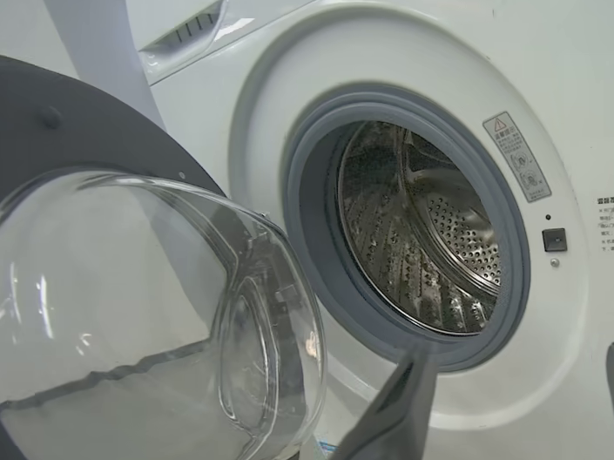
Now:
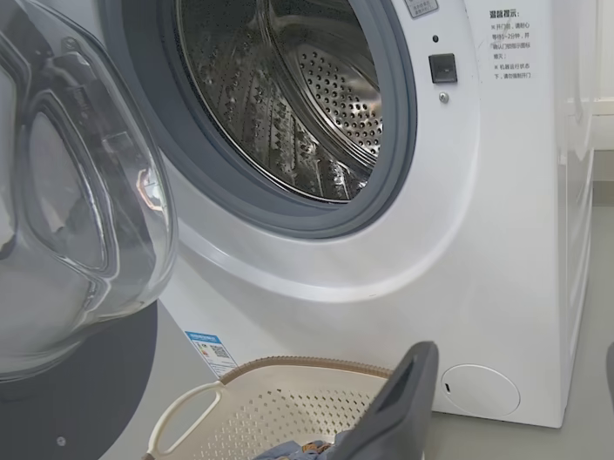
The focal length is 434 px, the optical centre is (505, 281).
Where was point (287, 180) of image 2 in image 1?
[413, 311]
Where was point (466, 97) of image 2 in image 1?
[575, 262]
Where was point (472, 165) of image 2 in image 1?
[581, 318]
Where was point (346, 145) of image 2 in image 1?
[463, 272]
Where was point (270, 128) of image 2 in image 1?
[402, 263]
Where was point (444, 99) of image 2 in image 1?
[555, 264]
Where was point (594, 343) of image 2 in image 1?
out of view
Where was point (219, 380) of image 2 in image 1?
out of view
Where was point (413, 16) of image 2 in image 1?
[529, 200]
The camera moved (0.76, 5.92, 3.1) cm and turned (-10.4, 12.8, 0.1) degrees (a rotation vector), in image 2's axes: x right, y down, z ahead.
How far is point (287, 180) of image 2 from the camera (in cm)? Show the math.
In image 1: (413, 311)
Lens distortion: small
Without the rotation = (413, 311) rotated by (10.4, -12.8, -0.1) degrees = (304, 231)
Shift in y = 231 - 180 = 51 px
Pixels from centre = 231 - 281 = -50 px
Depth = (focal length * move down - pixels from centre * move ahead) / shift = (434 * 5.92 - (-50) * 3.1) / 51 = (2569.28 - (-155)) / 51 = 2724.28 / 51 = 53.4 cm
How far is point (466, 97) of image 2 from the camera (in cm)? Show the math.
In image 1: (575, 262)
Lens distortion: small
Without the rotation = (575, 262) rotated by (10.4, -12.8, -0.1) degrees = (478, 182)
Shift in y = 182 - 97 = 85 px
Pixels from centre = 182 - 281 = -99 px
Depth = (focal length * move down - pixels from centre * move ahead) / shift = (434 * 5.92 - (-99) * 3.1) / 85 = (2569.28 - (-306.9)) / 85 = 2876.18 / 85 = 33.8 cm
